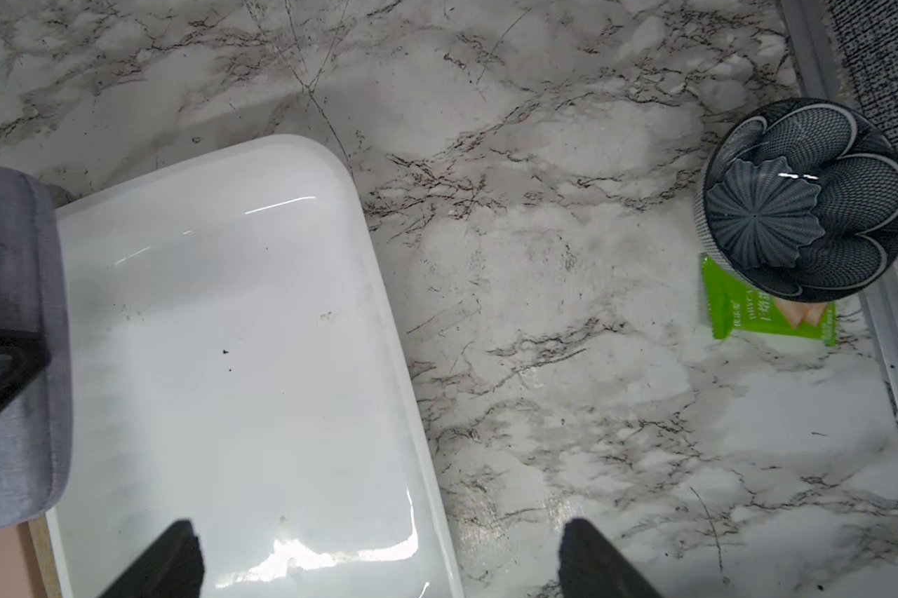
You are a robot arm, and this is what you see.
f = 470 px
Is the green packet sitting left or right of the fingertips?

right

